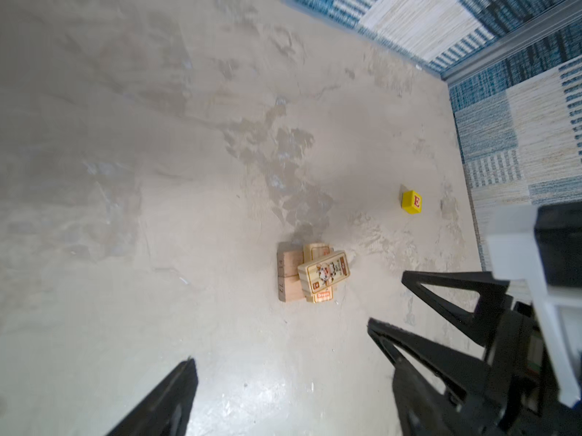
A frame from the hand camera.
**Question:** Which statement about distance from the camera is false: the tower at (315,277) is nearer or the lettered yellow cube at (411,202) is nearer? Format: JSON
**Answer:** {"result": "the lettered yellow cube is nearer"}

**Question:** Starting at the lettered yellow cube at (411,202) and applying the offset to the tower at (315,277) twice, on which side of the tower at (315,277) do you land, right or left? Format: JSON
**Answer:** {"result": "left"}

**Question:** If the image is given a quarter turn counterclockwise, would the tower at (315,277) end up above or below the lettered yellow cube at (411,202)? Format: JSON
**Answer:** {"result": "below"}

**Question:** If the photo is revealed on screen with an upward wipe, which of the lettered yellow cube at (411,202) or the tower at (315,277) shows up first? Format: JSON
**Answer:** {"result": "the tower"}

